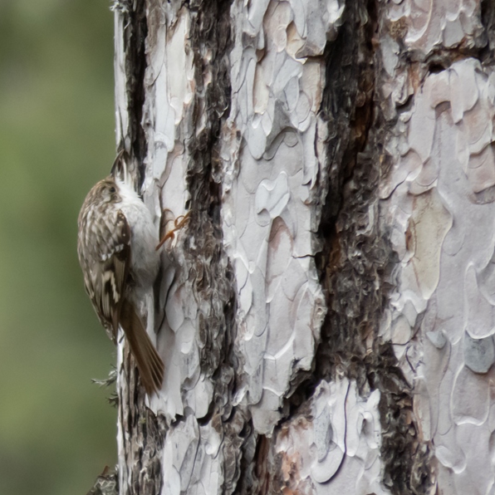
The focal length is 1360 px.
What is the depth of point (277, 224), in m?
0.54
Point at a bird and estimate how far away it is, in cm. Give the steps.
Pixel: (122, 265)
Edge pixels: (119, 154), (146, 392)
Apparent span = √((146 - 119)² + (392 - 154)²) = 240 px
Physical span ≈ 12.0 cm
Depth = focal length · physical span / apparent span = 1360 · 12.0 / 240 = 68.0 cm
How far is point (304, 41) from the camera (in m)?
0.53
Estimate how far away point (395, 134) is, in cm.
51.2
